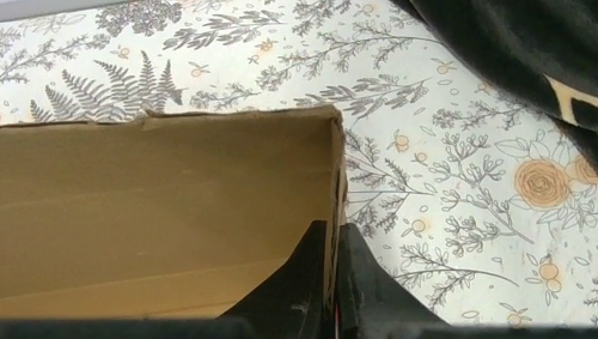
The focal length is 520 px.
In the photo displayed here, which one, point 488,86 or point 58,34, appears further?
point 58,34

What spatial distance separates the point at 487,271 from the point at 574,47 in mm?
165

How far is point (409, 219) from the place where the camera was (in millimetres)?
373

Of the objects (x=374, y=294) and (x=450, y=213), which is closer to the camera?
(x=374, y=294)

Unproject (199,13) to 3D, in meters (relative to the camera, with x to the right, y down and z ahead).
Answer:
(-0.090, -0.142, 0.480)

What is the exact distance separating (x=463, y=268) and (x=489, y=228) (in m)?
0.036

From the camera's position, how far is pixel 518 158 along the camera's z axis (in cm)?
37.9

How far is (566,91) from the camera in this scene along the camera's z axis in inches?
14.10

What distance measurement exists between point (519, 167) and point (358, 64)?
15.5 cm

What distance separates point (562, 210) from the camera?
1.178ft

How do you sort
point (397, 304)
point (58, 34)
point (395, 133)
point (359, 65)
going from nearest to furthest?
point (397, 304), point (395, 133), point (359, 65), point (58, 34)

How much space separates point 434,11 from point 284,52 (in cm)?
13.2

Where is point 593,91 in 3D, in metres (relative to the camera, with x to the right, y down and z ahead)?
(0.202, -0.053, 0.339)

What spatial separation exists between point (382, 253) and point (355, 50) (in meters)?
0.176

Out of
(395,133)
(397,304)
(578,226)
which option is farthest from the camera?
(395,133)

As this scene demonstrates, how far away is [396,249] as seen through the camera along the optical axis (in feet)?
1.201

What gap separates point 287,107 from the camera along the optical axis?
43.9 centimetres

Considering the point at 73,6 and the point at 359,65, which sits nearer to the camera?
the point at 359,65

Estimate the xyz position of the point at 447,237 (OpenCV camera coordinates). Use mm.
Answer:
(107, 49, 364)

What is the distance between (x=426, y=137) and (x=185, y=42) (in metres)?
0.229

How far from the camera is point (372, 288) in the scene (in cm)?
9.3

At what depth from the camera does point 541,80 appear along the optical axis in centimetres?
37.0

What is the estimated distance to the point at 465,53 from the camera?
0.408 m
